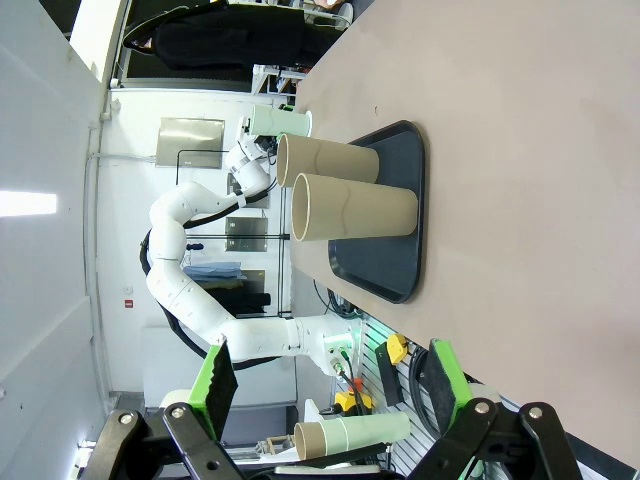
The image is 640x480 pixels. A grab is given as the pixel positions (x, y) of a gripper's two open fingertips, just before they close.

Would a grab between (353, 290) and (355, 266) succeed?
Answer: No

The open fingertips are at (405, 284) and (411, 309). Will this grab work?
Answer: Yes

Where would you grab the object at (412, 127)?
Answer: [[385, 304], [387, 281]]

